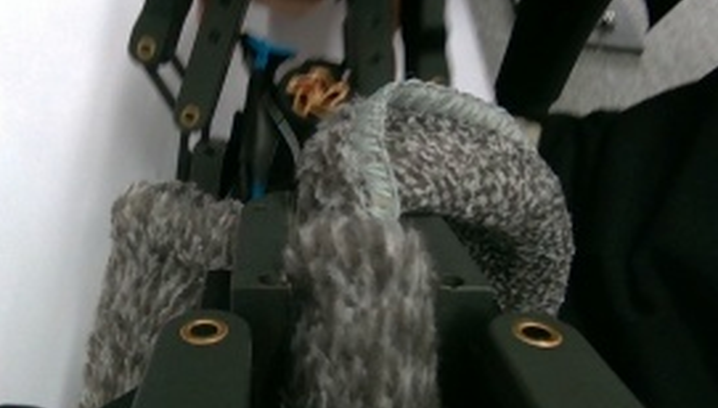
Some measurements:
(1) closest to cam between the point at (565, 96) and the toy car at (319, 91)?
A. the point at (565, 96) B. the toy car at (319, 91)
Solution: B
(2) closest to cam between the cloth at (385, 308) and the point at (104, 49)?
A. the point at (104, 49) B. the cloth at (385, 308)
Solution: B
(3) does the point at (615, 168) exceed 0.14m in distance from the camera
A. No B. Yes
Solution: B
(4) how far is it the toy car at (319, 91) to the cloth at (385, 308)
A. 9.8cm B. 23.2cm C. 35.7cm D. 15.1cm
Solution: A
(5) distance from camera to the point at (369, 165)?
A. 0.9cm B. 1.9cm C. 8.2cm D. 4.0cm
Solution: C
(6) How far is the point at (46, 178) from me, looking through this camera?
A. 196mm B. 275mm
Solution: A
